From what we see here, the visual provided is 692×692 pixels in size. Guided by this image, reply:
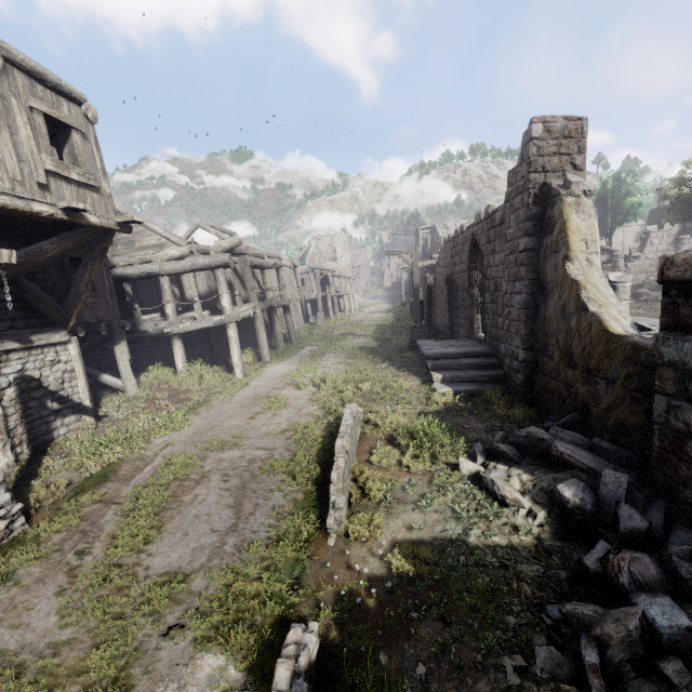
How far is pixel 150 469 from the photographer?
7.16 m

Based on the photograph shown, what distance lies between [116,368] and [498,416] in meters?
17.2

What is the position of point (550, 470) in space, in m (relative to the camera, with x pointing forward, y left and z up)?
(5.88, -3.48, -2.12)

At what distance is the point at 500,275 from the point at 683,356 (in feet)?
24.4

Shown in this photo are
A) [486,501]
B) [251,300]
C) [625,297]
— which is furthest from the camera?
[251,300]

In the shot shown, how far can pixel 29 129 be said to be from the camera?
23.0 ft

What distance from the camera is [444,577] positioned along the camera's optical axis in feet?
14.6

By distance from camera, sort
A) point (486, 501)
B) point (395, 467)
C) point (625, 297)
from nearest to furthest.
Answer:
point (486, 501) → point (395, 467) → point (625, 297)

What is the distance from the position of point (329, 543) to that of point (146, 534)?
2.85 m

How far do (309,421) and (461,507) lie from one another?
4.05m

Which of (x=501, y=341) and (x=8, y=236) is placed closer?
(x=8, y=236)

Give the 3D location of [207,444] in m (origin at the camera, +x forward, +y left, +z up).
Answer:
(7.85, 3.15, -2.25)

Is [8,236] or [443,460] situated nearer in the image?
[443,460]

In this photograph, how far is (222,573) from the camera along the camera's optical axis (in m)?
4.48

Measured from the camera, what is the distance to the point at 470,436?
25.9ft

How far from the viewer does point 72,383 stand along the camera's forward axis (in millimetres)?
9844

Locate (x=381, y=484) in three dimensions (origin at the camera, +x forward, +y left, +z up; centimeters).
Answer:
(617, -63, -248)

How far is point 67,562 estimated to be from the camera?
4980 mm

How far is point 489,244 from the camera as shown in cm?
1199

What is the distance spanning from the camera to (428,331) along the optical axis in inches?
848

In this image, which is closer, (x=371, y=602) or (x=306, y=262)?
(x=371, y=602)

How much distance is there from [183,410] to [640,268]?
27.3 metres

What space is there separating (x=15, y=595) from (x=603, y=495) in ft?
26.8
